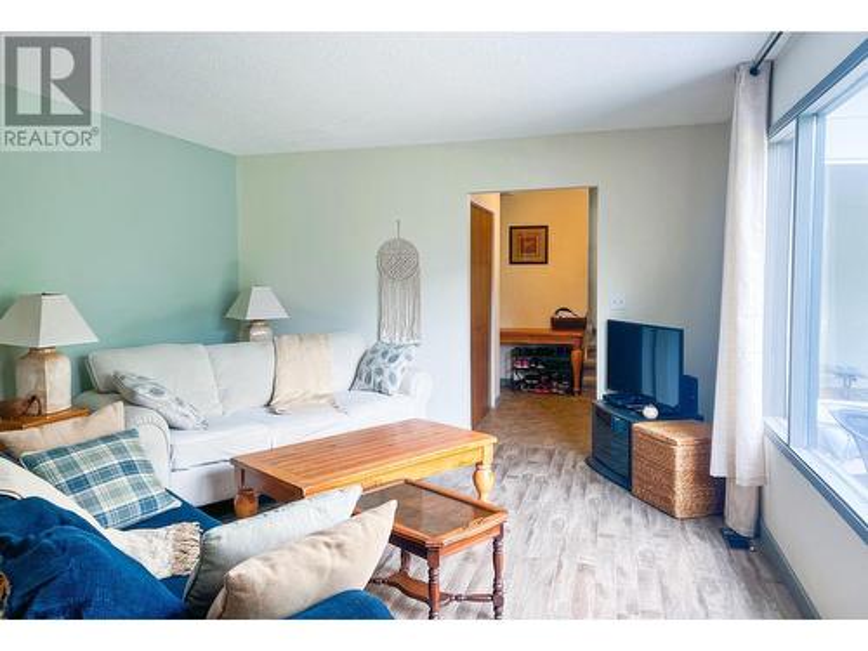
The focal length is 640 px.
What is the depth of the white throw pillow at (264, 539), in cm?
141.3
